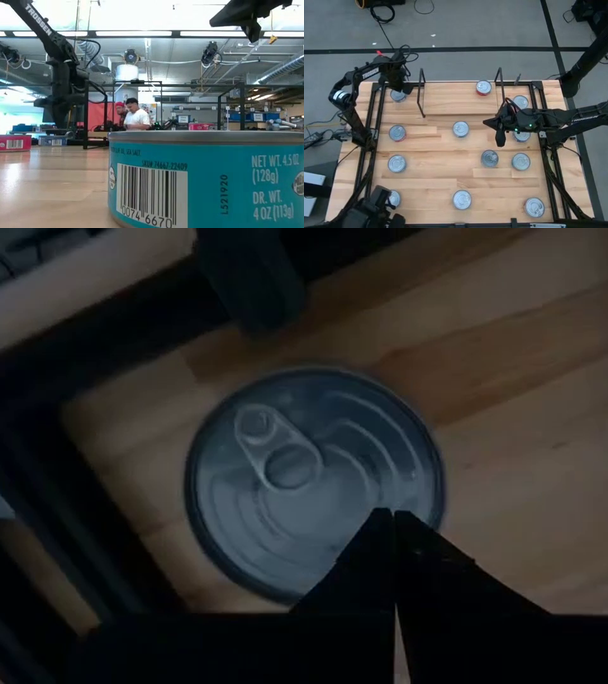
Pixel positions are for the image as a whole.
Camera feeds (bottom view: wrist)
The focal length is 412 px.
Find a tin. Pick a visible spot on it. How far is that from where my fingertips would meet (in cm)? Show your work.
Where the fingertips would meet: pixel (400, 531), depth ≈ 11.0 cm
Tin: pixel (313, 482), depth ≈ 13.8 cm
Ahead = object depth - fingertip depth = 13.8 - 11.0 = 2.8 cm
Right of the fingertips ≈ -2.7 cm
Down from the fingertips ≈ -1.1 cm
Straight-line distance = √(ahead² + right² + down²) = √(2.8² + (-2.7)² + (-1.1)²) = 4.0 cm
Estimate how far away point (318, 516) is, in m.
0.142
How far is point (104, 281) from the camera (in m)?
0.132
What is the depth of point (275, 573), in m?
0.150
